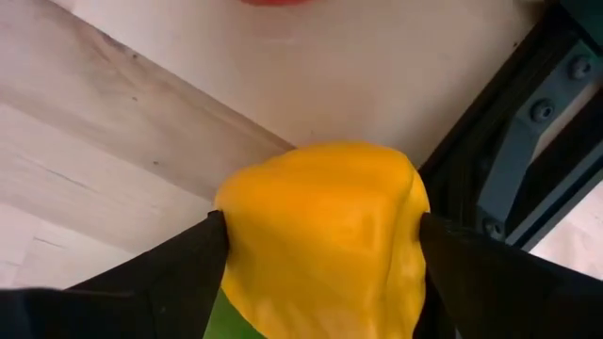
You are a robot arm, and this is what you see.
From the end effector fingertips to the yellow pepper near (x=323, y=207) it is 0.019 m.
